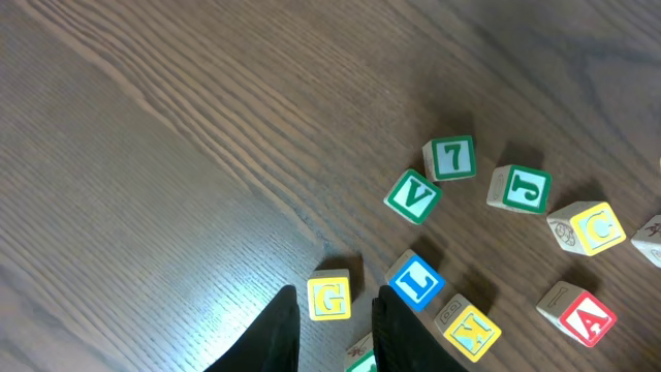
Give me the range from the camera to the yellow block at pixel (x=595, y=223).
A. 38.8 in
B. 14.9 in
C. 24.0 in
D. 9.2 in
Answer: D
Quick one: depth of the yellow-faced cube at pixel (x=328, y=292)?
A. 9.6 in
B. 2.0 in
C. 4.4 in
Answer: A
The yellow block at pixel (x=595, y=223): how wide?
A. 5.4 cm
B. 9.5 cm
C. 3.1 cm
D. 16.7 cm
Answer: C
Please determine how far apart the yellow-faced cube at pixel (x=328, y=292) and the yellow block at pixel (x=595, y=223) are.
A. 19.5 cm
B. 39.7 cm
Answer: A
